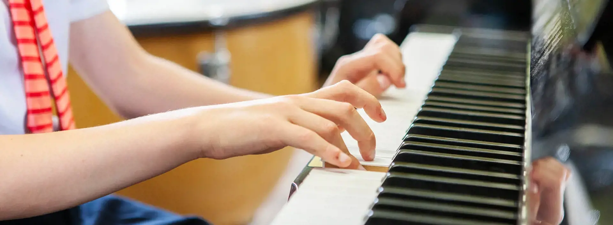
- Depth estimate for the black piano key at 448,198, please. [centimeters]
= 55.7
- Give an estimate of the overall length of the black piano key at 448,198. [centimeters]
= 9.2
